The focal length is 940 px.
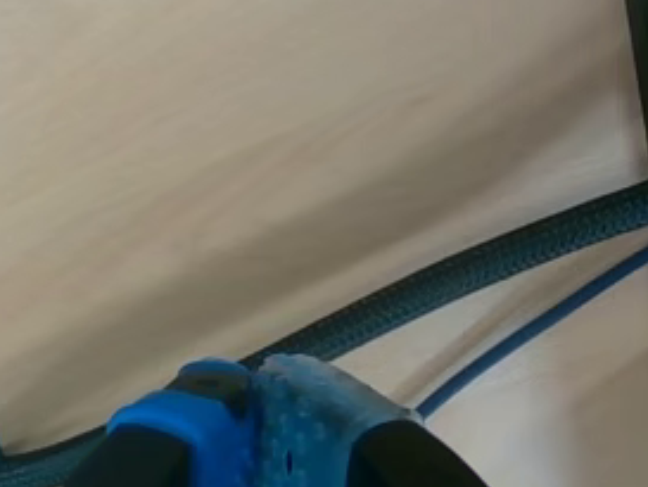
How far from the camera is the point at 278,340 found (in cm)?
29.3

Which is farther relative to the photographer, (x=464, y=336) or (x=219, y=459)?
(x=464, y=336)

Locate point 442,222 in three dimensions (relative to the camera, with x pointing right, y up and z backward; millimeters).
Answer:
(38, 6, -321)

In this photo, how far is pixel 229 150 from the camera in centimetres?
29.8

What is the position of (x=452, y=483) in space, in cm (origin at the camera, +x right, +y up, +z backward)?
(1.3, -2.4, -9.3)

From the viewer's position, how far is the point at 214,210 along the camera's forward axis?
302mm

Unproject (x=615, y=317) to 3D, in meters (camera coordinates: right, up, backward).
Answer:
(0.101, -0.027, -0.346)

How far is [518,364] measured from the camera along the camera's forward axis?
0.344 metres

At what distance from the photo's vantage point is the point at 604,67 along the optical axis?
319 mm

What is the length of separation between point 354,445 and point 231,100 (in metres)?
0.208

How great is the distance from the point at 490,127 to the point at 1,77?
0.154m

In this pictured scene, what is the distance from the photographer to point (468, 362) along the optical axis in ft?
1.112

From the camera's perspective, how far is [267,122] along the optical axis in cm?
29.9

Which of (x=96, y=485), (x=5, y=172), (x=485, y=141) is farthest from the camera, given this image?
(x=485, y=141)

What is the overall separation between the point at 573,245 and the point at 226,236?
10.6 cm

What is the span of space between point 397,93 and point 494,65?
0.031 m

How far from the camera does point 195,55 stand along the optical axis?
0.288m

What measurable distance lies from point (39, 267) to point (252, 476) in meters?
0.192

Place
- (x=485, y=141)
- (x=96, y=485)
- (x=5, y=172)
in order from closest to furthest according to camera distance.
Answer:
1. (x=96, y=485)
2. (x=5, y=172)
3. (x=485, y=141)

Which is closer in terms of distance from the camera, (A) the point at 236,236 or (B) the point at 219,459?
(B) the point at 219,459

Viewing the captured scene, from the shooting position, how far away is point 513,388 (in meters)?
0.346

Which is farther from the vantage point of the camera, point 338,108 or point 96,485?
point 338,108

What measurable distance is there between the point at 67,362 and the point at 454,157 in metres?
0.143
